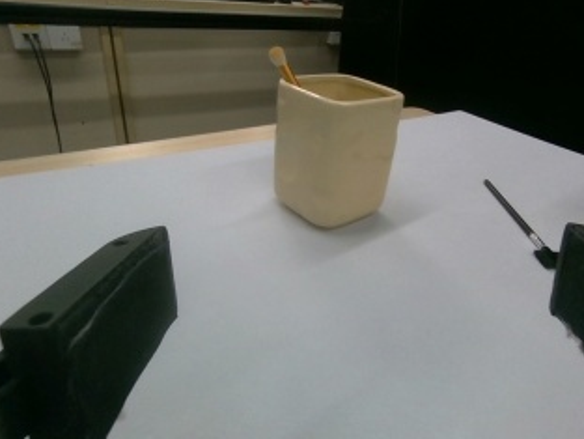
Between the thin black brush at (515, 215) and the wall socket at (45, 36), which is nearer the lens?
The thin black brush
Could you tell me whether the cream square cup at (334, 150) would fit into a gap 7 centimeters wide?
No
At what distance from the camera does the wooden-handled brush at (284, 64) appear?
Approximately 32.0 centimeters
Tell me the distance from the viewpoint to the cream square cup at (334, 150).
Approximately 30.0 centimeters
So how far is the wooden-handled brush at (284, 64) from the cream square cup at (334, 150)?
Approximately 8.4 centimeters
